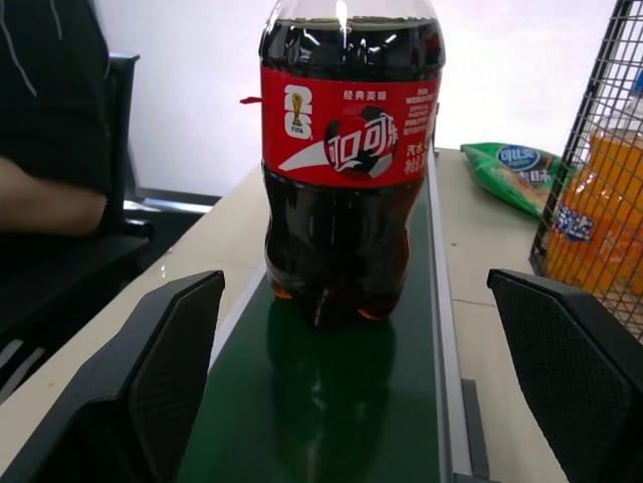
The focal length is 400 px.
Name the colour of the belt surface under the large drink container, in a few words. Dark green
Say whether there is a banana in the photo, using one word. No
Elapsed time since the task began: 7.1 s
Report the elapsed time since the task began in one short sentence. The elapsed time since the task began is 7.1 s.
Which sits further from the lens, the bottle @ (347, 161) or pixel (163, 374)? The bottle @ (347, 161).
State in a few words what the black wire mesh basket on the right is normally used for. Holding or storing items
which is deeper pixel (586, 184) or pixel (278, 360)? Pixel (586, 184).
